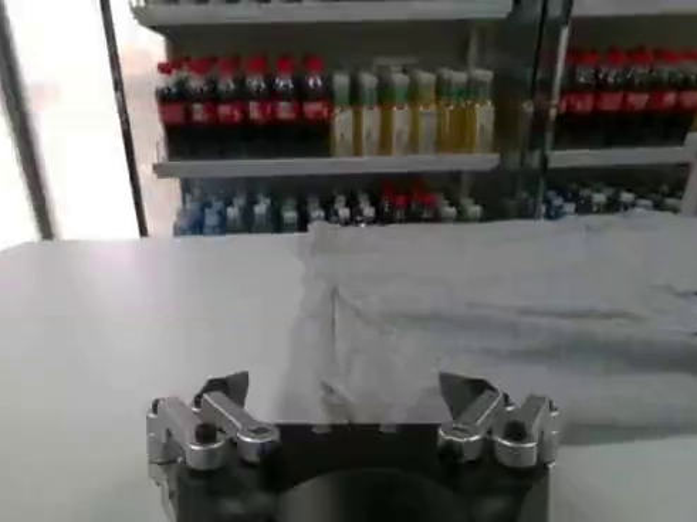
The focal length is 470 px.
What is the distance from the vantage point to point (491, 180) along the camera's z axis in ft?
4.33

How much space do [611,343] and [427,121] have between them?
1000 mm

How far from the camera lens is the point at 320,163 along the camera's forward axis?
3.926ft

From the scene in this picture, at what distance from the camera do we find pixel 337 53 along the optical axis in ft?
4.74

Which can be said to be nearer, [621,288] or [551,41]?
[621,288]

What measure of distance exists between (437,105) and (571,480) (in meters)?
1.13

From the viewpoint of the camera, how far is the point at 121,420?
8.97 inches

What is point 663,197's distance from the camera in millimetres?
1366

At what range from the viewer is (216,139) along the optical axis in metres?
1.20

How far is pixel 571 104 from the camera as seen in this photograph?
4.063 ft

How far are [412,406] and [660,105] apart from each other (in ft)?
4.45

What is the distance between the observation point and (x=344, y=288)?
0.37 meters

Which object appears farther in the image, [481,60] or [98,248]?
[481,60]

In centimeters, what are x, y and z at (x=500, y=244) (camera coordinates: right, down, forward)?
(14.4, -1.6, 45.6)

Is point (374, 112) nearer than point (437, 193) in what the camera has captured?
Yes

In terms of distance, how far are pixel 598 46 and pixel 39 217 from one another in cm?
210.8

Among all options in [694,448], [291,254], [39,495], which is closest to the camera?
[39,495]

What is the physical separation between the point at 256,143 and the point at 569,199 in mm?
903

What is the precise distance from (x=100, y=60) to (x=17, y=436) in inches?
71.47

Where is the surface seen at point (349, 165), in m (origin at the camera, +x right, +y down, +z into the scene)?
(0.001, -0.245, 1.208)

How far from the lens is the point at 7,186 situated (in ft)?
5.94

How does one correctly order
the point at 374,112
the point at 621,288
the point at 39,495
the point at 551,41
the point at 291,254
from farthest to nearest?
the point at 374,112 → the point at 551,41 → the point at 291,254 → the point at 621,288 → the point at 39,495

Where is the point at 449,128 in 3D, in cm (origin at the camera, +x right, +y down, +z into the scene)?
(25.8, -34.3, 123.4)
